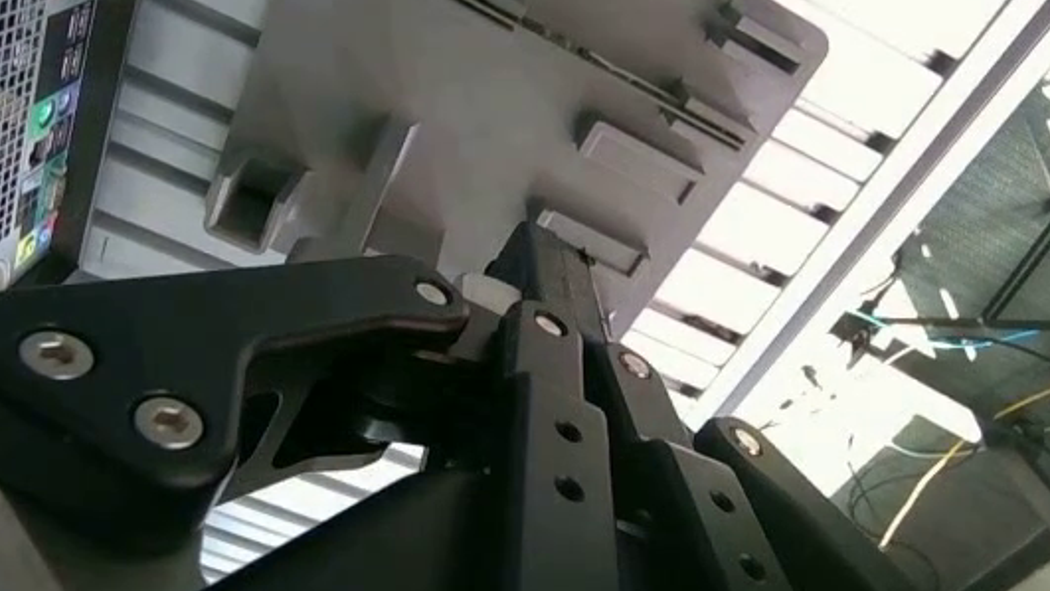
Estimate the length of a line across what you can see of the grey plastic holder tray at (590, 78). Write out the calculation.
True size ≈ 21.7 cm
Opposite edges: (271, 5), (745, 163)
Size in pixels = sqrt((745 - 271)^2 + (163 - 5)^2) = 500 px
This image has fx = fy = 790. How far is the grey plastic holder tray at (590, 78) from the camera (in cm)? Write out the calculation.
Distance from the camera = focal length * true size / size in pixels = 790 * 21.7 / 500 = 34.3 cm
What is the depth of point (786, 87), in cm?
33.4
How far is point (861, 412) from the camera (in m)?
1.437
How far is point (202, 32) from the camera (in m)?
0.339
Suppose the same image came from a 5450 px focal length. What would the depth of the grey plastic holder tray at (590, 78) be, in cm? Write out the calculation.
Distance from the camera = focal length * true size / size in pixels = 5450 * 21.7 / 500 = 236.5 cm
